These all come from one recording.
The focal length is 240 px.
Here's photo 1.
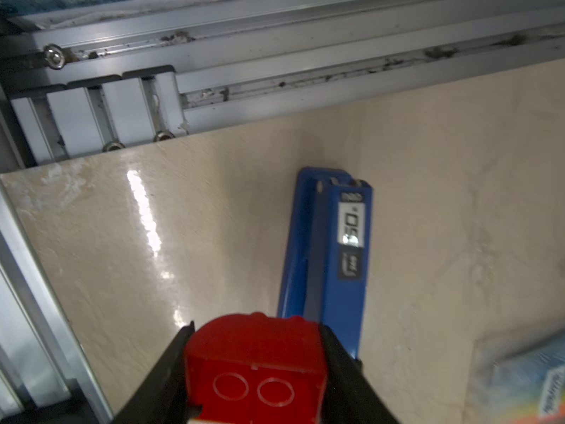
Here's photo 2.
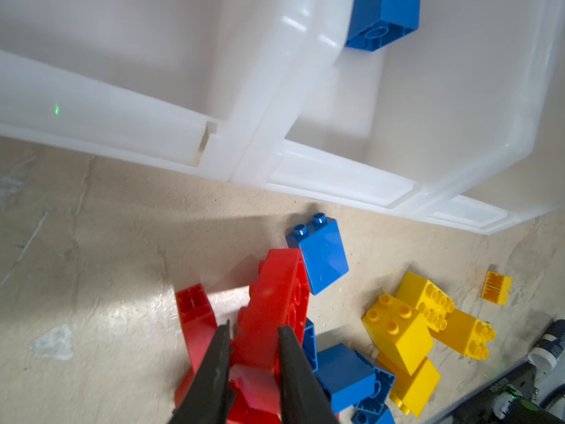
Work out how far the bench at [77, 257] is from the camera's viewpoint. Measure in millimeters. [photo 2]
104 mm
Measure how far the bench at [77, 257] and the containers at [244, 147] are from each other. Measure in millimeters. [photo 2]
96 mm
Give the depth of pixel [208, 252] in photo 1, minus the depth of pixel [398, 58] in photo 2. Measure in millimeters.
-26 mm
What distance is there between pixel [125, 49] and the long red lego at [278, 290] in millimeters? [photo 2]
124 mm
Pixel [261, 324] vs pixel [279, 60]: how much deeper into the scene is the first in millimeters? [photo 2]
32 mm
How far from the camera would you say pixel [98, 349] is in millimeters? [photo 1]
142 mm
